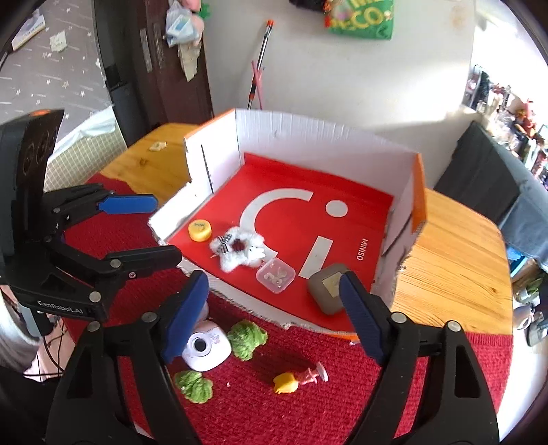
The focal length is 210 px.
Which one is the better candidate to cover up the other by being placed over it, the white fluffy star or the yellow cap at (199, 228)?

the white fluffy star

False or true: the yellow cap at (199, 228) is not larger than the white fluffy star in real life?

true

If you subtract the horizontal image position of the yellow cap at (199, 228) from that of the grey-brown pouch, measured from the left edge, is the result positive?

yes

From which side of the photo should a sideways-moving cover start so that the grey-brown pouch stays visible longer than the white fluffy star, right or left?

left

